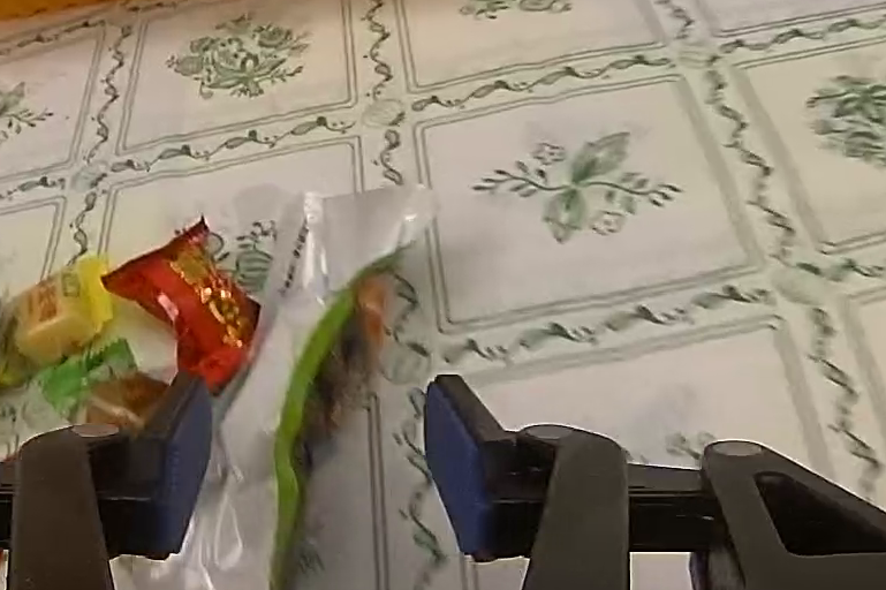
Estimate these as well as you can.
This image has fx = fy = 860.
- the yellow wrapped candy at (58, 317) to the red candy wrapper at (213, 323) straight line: 0.048 metres
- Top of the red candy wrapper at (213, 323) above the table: 0.017 metres
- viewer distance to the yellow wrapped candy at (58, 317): 0.227 metres
